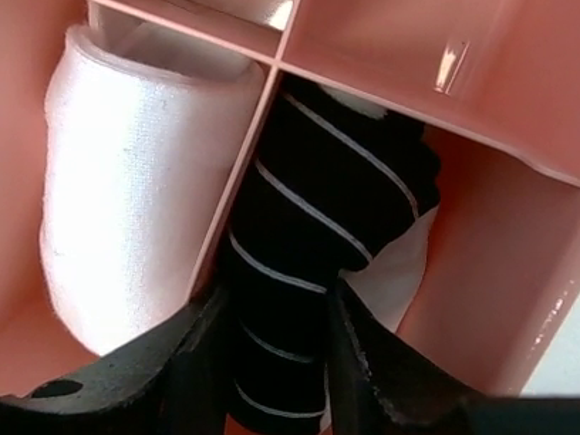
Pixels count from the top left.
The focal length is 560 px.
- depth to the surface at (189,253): 129 millimetres
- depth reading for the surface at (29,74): 134 millimetres
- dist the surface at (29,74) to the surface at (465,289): 116 millimetres
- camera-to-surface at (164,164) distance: 119 millimetres
